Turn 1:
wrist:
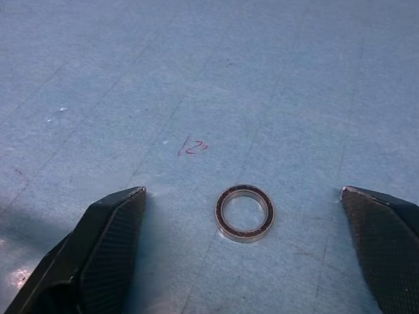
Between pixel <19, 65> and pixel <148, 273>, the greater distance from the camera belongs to pixel <19, 65>.
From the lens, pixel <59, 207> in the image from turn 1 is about 10.5 cm away.
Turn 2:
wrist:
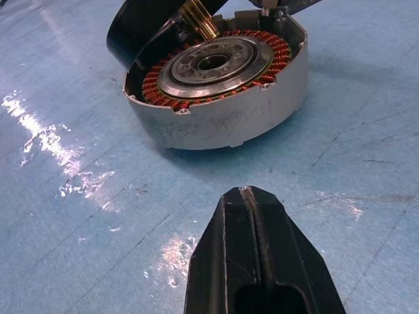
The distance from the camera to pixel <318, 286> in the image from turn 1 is 8.8 cm.
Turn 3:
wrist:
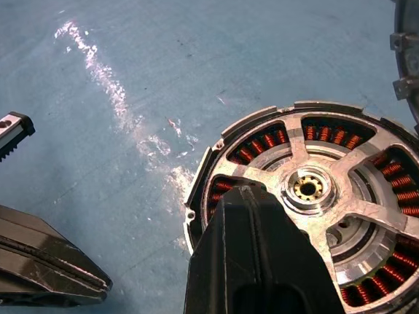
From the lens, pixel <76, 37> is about 29.1 cm away.
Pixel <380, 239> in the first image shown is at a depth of 7.7 cm.
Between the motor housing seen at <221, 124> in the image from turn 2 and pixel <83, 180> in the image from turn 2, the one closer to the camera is the motor housing seen at <221, 124> in the image from turn 2.
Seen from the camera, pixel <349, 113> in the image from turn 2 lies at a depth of 14.4 cm.
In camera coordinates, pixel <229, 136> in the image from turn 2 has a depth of 13.0 cm.
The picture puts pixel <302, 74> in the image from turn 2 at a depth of 13.3 cm.
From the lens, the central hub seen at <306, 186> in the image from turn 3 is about 11.4 cm away.
